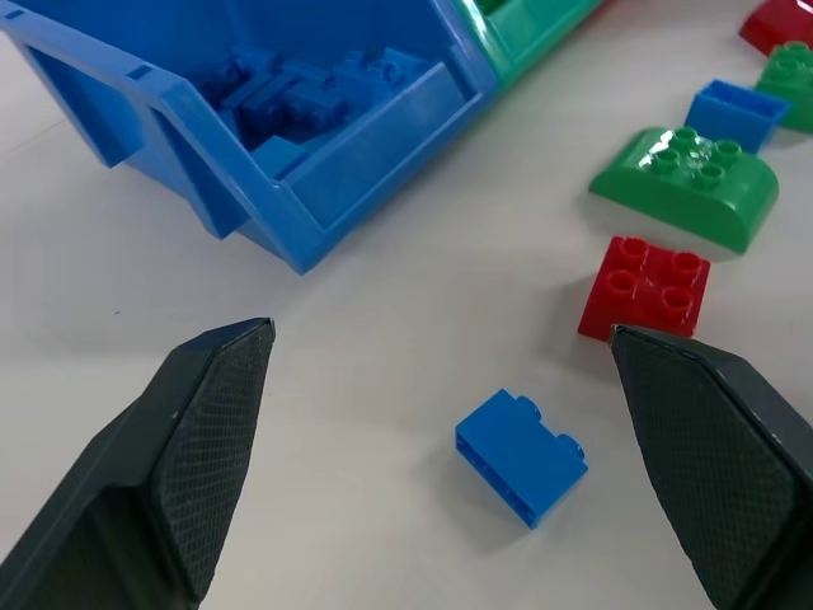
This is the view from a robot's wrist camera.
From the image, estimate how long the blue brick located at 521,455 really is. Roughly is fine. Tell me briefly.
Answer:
31mm or so.
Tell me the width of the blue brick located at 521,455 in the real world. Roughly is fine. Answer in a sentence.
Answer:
My estimate is 22mm.
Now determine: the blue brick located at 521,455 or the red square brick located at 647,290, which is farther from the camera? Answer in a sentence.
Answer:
The red square brick is deeper.
